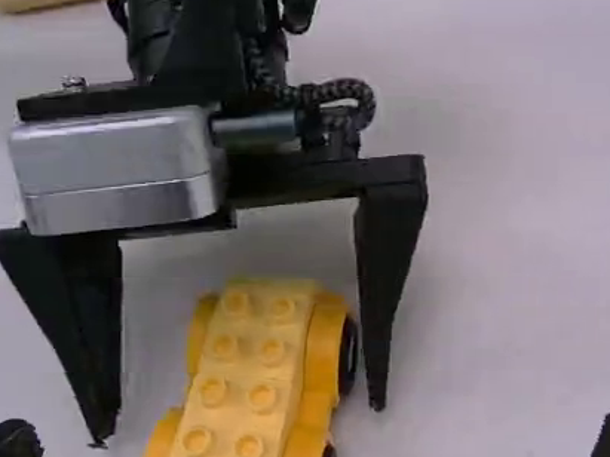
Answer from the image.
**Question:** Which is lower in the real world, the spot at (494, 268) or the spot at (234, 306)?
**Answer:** the spot at (494, 268)

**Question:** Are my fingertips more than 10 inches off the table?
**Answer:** no

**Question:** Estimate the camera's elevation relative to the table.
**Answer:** 8.2 inches

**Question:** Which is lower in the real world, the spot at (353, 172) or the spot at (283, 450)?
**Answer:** the spot at (283, 450)

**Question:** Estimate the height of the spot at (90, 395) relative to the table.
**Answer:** 1.3 inches

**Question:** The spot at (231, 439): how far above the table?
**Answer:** 1.6 inches

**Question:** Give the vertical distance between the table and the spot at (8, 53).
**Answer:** 0.0 inches

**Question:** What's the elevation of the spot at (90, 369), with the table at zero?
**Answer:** 1.5 inches

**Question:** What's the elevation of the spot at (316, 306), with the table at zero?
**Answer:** 1.4 inches

